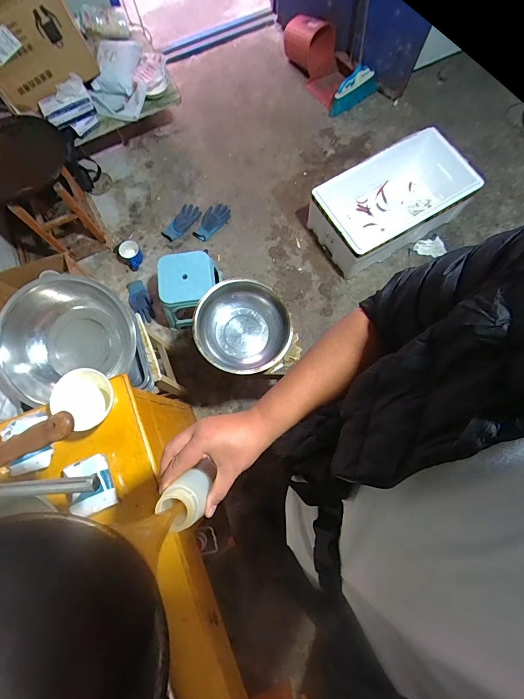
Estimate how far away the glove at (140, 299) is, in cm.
166.1
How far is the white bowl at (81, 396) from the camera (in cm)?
75.0
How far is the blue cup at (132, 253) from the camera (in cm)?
166.7
